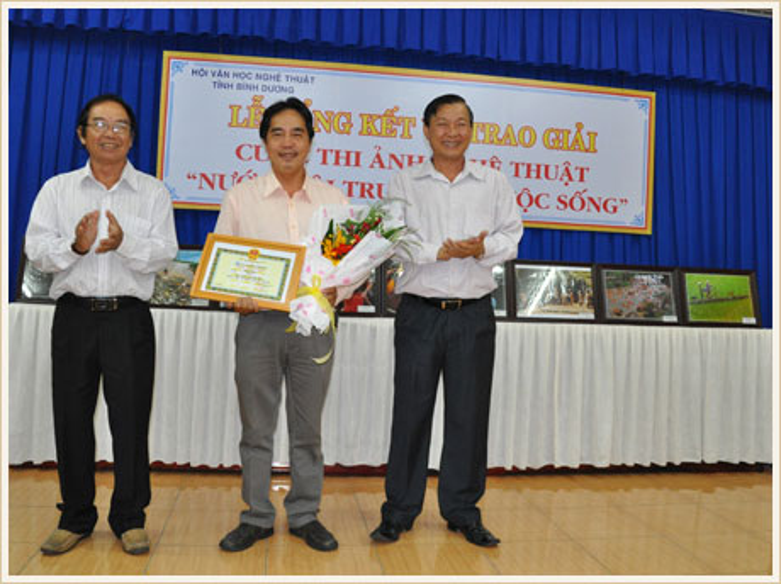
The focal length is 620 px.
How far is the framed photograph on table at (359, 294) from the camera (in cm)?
350.8
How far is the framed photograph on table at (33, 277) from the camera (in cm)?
336.3
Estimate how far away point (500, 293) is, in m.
3.674
